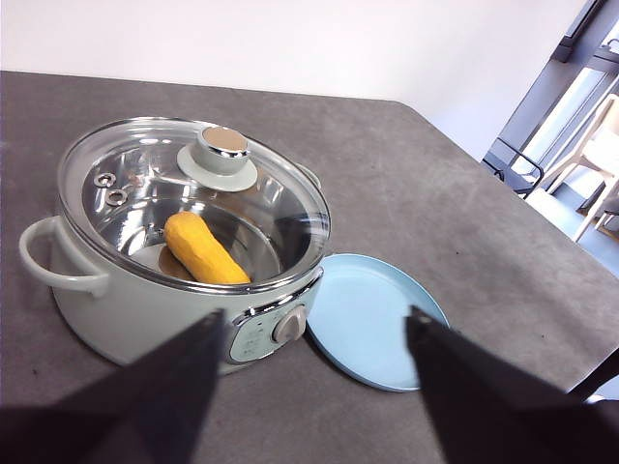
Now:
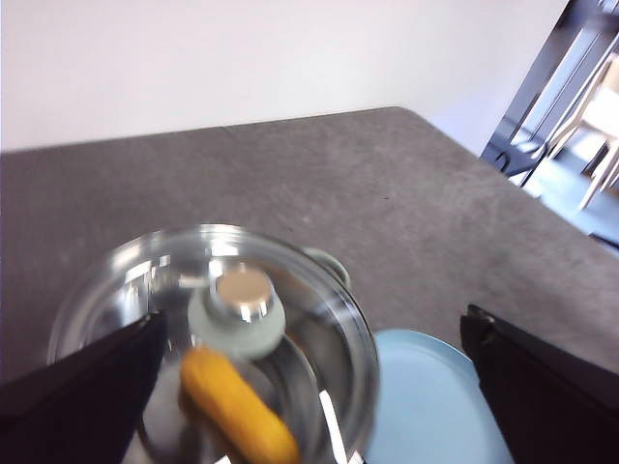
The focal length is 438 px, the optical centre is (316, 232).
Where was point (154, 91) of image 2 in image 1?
[174, 42]
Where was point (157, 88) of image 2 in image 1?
[177, 40]
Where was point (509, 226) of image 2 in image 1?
[483, 208]
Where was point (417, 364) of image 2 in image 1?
[375, 287]
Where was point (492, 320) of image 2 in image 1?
on the gripper
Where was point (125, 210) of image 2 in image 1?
hidden
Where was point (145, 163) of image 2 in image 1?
[157, 102]
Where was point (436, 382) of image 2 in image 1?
[390, 302]
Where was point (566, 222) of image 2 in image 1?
[538, 214]
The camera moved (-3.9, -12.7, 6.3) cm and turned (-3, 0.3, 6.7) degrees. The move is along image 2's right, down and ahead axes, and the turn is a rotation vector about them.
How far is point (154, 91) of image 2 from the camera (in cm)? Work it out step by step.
Match in image 1: (174, 42)
Lens distortion: small
With the camera's turn undone = (174, 42) rotated by (3, -0.3, -6.7) degrees = (145, 32)
Shift in y = 32 - 91 = -59 px
Pixels from centre = 32 - 232 = -200 px
Depth = (focal length * move down - pixels from centre * move ahead) / shift = (438 * (-12.7) - (-200) * 6.3) / (-59) = (-5562.6 - (-1260)) / (-59) = -4302.6 / (-59) = 72.9 cm
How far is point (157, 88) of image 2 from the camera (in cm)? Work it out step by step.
Match in image 1: (177, 40)
Lens distortion: small
With the camera's turn undone = (177, 40) rotated by (3, -0.3, -6.7) degrees = (148, 30)
Shift in y = 30 - 88 = -58 px
Pixels from centre = 30 - 232 = -202 px
Depth = (focal length * move down - pixels from centre * move ahead) / shift = (438 * (-12.7) - (-202) * 6.3) / (-58) = (-5562.6 - (-1272.6)) / (-58) = -4290 / (-58) = 74.0 cm
